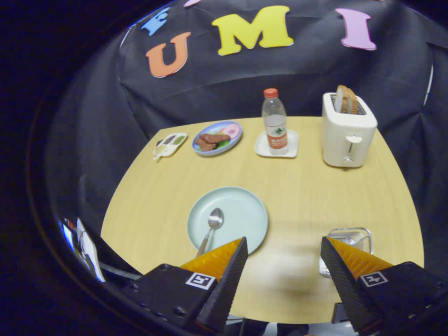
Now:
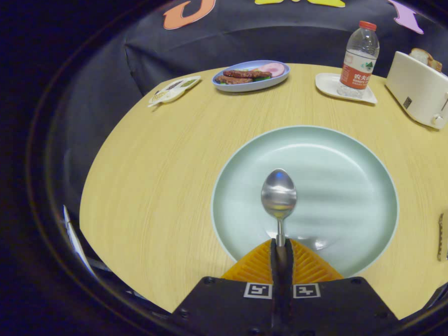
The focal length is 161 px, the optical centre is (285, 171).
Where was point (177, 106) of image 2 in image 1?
[172, 162]
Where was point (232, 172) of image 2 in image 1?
[196, 210]
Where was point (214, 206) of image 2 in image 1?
[188, 224]
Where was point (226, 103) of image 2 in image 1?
[200, 163]
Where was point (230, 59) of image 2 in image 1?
[210, 111]
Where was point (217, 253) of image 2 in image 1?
[190, 245]
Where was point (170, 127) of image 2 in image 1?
[170, 179]
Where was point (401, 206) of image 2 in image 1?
[282, 231]
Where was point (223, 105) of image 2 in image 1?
[199, 165]
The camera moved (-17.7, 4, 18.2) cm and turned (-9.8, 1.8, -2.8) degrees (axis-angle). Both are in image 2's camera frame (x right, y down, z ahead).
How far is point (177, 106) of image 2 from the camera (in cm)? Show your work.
Match in image 1: (172, 162)
Lens distortion: too large to triangulate
Depth by eye ≈ 30.4 cm
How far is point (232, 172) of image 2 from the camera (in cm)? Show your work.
Match in image 1: (196, 210)
Lens distortion: too large to triangulate
Depth by eye ≈ 17.1 cm
